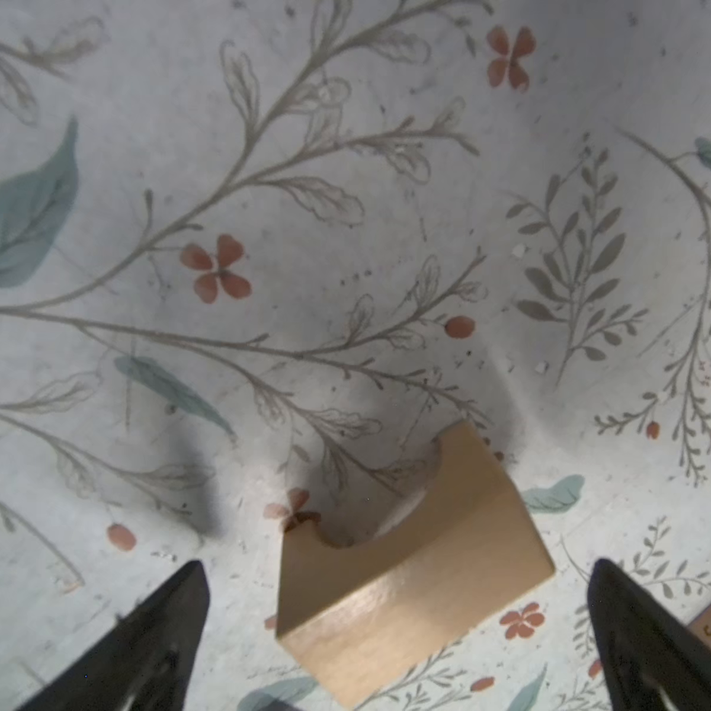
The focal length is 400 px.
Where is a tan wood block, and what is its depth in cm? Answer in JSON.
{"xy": [378, 601], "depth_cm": 8.5}
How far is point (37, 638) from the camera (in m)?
0.105
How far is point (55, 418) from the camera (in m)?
0.089
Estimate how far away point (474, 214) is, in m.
0.095
